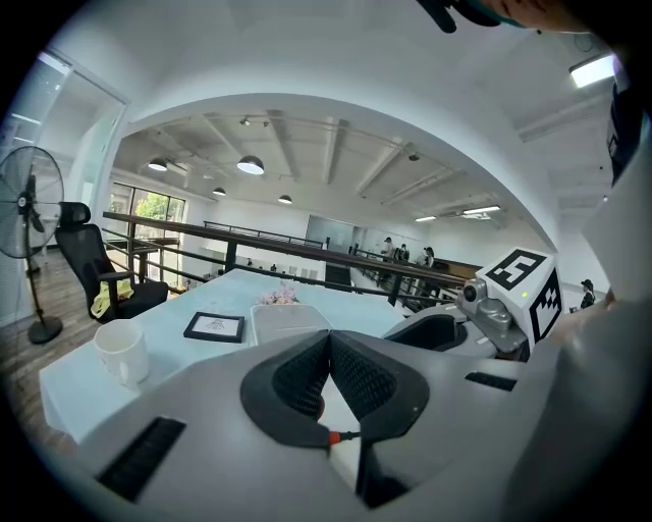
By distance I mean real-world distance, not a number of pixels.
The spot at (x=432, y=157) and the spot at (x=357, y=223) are 3.7 meters apart.
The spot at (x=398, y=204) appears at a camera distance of 6.2 meters.
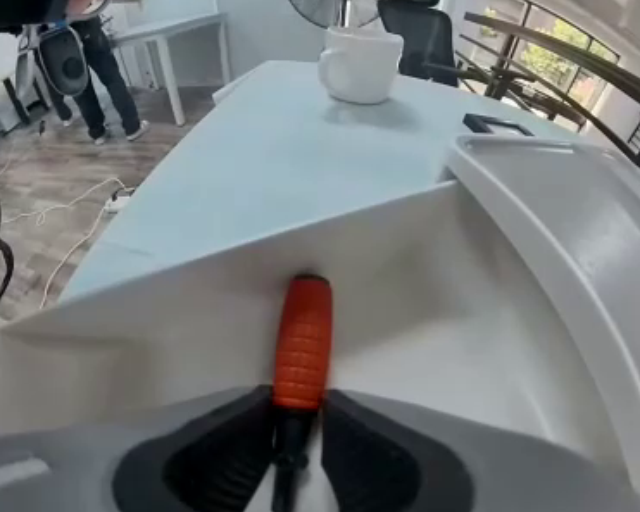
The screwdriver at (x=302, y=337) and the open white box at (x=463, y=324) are 0.1 meters apart.
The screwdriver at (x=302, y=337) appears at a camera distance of 0.1 meters.
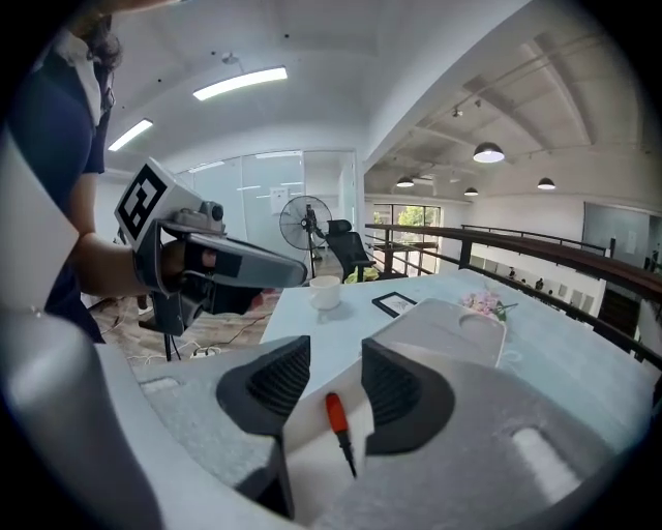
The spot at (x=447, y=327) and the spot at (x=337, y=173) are 3.4 meters apart.
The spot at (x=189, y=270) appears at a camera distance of 0.1 meters.
